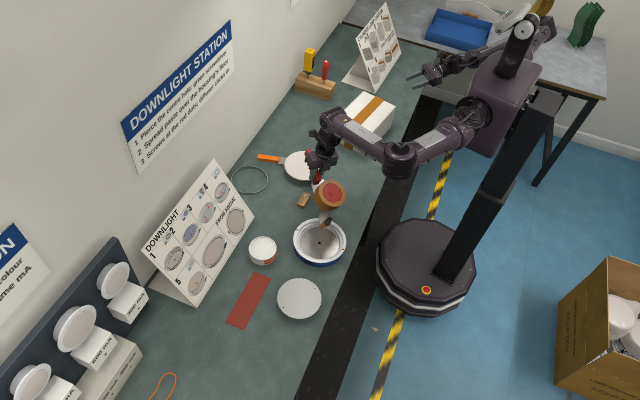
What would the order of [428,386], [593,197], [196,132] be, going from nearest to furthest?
[196,132], [428,386], [593,197]

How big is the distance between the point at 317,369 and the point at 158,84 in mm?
1567

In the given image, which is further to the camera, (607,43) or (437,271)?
(607,43)

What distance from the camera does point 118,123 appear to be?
3.677ft

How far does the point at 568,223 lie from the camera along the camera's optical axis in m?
2.920

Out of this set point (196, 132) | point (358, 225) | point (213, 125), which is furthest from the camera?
point (358, 225)

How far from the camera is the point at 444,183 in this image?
3049mm

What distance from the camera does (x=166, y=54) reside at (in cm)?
120.9

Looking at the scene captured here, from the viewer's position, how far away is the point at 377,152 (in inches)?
52.18

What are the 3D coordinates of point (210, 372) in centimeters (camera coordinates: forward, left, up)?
(137.8, 33.7, -53.1)

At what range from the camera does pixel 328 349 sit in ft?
7.435

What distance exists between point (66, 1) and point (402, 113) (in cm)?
163.9

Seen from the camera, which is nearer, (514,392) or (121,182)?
(121,182)

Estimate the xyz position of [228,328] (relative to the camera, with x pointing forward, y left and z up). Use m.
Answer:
(1.469, 0.300, -0.422)

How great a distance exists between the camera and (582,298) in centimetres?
227.6

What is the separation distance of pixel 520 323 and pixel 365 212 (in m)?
1.269

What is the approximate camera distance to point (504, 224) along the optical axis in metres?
2.870

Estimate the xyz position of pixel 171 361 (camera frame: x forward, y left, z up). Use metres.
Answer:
(1.389, 0.460, -0.501)

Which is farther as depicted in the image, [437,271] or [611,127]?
[611,127]

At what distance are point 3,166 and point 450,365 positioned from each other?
2101 millimetres

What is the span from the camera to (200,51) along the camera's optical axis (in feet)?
4.445

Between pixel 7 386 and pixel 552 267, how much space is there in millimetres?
2697

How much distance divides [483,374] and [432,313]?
38.1cm
